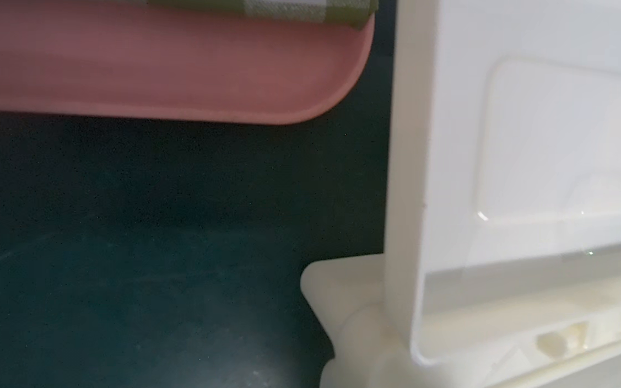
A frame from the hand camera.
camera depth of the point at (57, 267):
12.9 cm
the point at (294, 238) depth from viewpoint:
13.8 cm
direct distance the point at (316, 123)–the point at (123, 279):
7.8 cm
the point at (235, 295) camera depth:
13.6 cm
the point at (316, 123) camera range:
13.5 cm
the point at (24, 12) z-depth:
11.9 cm
